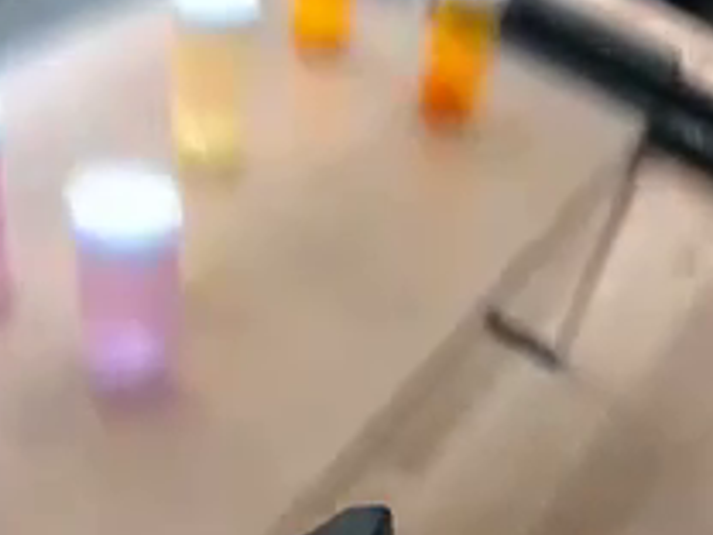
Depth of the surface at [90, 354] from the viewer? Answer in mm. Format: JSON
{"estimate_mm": 323}

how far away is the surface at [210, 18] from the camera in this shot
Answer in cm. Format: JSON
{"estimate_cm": 36.8}

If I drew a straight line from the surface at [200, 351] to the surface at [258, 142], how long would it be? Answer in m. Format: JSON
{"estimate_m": 0.104}

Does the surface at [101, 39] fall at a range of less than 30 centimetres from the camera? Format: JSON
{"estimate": false}

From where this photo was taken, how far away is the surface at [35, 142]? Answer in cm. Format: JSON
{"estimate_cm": 39.7}

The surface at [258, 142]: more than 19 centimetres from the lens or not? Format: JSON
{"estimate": true}

